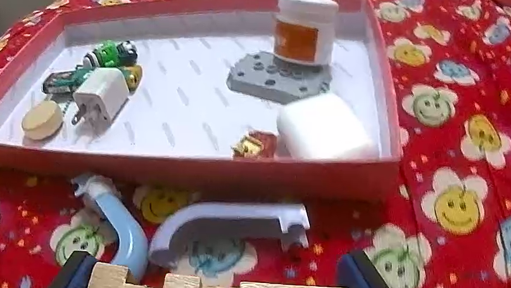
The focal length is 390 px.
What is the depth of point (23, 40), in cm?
39.6
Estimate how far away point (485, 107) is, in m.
0.21
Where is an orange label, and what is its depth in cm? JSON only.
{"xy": [295, 40], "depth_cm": 24.0}
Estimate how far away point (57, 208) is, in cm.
21.4
